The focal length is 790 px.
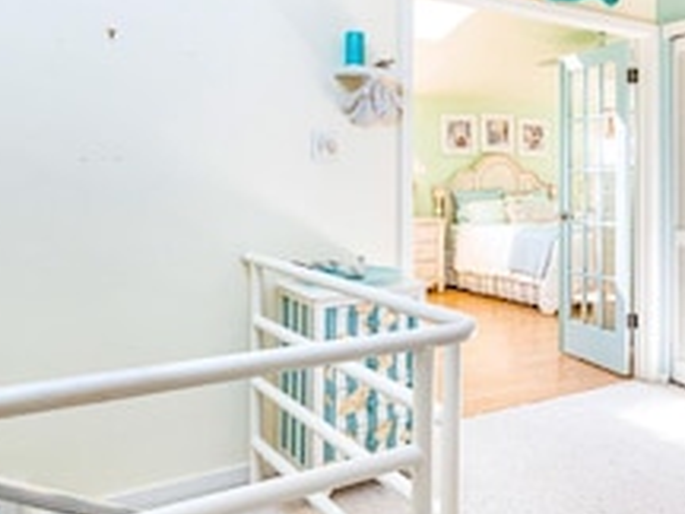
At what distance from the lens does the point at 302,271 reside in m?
2.74

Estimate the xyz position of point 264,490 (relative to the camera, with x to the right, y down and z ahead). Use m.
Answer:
(-0.10, 0.38, 1.36)

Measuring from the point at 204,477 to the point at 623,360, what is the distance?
95.8 inches

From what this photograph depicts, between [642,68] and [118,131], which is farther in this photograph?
[642,68]

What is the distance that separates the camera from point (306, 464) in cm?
300

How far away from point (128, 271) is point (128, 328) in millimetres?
203

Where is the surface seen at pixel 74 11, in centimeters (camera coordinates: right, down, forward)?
(-83, -82, 300)

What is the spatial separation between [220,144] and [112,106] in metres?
0.38

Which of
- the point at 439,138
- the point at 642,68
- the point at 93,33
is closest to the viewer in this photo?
the point at 93,33

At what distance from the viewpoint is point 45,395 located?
3.89ft

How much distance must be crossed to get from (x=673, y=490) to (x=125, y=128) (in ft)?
7.86

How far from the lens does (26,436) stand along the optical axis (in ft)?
9.88

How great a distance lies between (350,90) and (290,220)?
0.59 m

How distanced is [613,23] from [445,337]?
3170mm

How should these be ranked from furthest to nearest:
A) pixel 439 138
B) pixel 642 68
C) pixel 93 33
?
1. pixel 439 138
2. pixel 642 68
3. pixel 93 33

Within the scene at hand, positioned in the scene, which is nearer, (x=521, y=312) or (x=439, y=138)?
(x=521, y=312)

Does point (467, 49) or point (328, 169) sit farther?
point (467, 49)

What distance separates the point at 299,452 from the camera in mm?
3062

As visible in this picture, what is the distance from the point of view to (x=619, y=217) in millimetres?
4508

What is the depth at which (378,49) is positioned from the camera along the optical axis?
136 inches

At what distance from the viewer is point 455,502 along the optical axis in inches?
64.5

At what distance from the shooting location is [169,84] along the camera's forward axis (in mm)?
3127

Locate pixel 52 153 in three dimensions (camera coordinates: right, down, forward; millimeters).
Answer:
(-890, -342, 2988)
